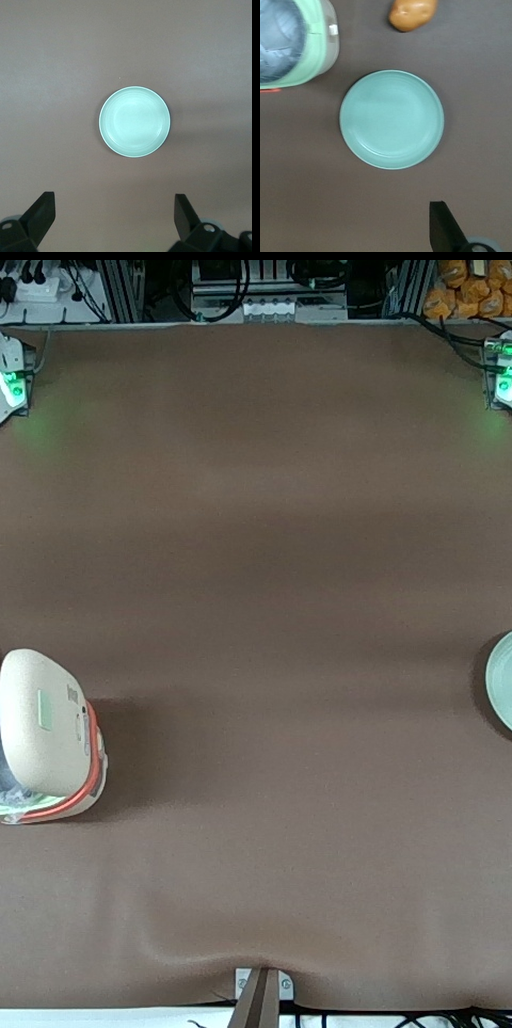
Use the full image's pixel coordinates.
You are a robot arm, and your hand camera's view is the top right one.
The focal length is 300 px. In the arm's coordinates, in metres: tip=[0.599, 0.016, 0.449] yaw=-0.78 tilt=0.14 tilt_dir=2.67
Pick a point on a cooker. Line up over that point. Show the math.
Cooker: pixel (265, 33)
Where the gripper would land: (387, 85)
Gap right in the image ≈ -0.159 m
Gap up in the image ≈ 0.097 m
Image right, in the arm's axes = (cos(yaw), sin(yaw)) = (cos(-0.78), sin(-0.78)) = (0.711, -0.703)
Image up, in the arm's axes = (-sin(yaw), cos(yaw)) = (0.703, 0.711)
Move = gap right × image right + gap up × image up = -0.159 × (0.711, -0.703) + 0.097 × (0.703, 0.711) = (-0.045, 0.181) m
Target = tip + move = (0.599, 0.016) + (-0.045, 0.181) = (0.554, 0.197) m
Distance to move = √((-0.045)² + 0.181²) = 0.187 m
Already lined up (within 0.02 m)? 0.187 ≥ 0.02, so no
